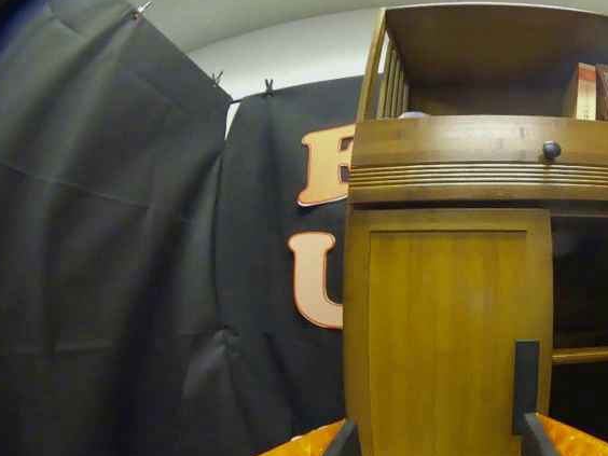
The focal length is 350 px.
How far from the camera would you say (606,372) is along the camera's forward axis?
49.3 cm

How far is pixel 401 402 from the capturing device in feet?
1.34

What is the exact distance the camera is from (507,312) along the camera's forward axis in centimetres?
37.5

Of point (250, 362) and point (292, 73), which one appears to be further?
point (292, 73)

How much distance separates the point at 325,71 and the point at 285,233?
852mm

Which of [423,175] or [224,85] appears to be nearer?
[423,175]

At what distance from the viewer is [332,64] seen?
1.50 m

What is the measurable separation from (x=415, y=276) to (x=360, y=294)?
0.08 m

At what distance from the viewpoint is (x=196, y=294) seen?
1.06 m

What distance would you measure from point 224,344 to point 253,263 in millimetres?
320

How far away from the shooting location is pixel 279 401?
1057 mm

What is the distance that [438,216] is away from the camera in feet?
1.47

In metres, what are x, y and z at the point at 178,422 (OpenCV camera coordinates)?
(-0.448, 0.613, 0.855)

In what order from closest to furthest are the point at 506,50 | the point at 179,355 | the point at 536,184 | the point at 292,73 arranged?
the point at 536,184
the point at 506,50
the point at 179,355
the point at 292,73

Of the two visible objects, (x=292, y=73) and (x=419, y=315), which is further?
(x=292, y=73)

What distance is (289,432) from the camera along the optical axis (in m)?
1.02

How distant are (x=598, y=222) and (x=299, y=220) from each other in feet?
2.89

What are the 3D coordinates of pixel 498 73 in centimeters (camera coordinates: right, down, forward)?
(50.1, -53.1, 79.2)

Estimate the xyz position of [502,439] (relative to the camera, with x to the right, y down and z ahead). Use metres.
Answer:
(0.242, 0.330, 0.327)

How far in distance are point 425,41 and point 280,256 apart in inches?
33.46

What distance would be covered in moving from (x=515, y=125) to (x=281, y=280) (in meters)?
0.88

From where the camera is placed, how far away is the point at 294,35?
1.71 m

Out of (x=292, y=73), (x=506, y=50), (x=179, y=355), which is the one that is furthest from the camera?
(x=292, y=73)
